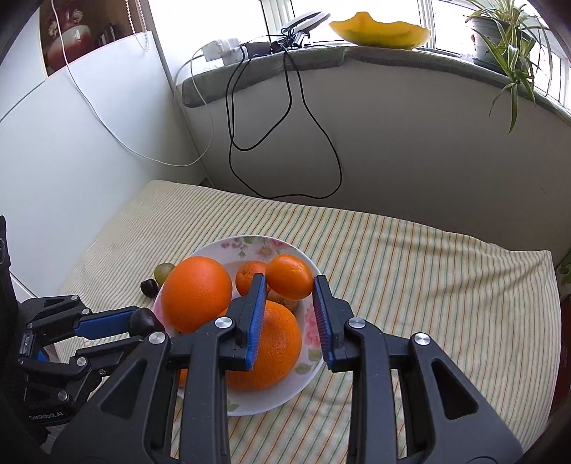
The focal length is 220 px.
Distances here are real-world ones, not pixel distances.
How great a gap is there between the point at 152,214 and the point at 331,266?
33.7 centimetres

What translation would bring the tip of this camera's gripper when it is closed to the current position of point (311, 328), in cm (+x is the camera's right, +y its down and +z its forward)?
(1.8, 4.5, 3.1)

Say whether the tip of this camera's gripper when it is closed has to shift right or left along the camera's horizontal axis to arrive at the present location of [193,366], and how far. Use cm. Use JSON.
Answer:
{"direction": "left", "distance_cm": 3.0}

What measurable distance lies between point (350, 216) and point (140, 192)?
0.475 meters

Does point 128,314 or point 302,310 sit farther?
point 302,310

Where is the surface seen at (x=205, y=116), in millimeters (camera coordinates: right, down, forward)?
(-204, -273, 475)

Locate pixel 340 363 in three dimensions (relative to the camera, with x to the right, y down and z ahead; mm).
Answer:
(19, 48, 64)

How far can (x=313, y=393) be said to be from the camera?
0.455 feet

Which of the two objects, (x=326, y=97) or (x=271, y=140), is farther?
(x=271, y=140)

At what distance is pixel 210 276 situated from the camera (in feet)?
0.563

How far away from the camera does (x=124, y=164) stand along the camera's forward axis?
1.334 ft

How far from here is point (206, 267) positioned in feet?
0.574

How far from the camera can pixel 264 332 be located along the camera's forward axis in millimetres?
124

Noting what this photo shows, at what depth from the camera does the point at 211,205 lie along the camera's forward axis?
33.3 cm

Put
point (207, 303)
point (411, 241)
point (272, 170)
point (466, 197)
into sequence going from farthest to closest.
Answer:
1. point (272, 170)
2. point (466, 197)
3. point (411, 241)
4. point (207, 303)

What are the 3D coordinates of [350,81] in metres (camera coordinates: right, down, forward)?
(0.105, -0.239, 0.297)

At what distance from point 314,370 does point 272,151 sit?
44.3cm

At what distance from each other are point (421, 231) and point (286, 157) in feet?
1.108

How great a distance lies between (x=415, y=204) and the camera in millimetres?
408

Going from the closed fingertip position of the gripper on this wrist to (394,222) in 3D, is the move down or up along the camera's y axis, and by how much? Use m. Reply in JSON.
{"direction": "up", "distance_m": 0.040}

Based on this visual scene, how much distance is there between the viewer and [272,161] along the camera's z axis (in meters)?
0.496

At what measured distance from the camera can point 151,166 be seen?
47.9 cm

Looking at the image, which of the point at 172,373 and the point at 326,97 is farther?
the point at 326,97

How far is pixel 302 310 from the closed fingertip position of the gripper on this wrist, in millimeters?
60

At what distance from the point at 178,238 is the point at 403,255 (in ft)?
0.980

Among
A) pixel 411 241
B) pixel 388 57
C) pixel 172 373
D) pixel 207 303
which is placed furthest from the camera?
pixel 388 57

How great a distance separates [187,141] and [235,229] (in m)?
0.434
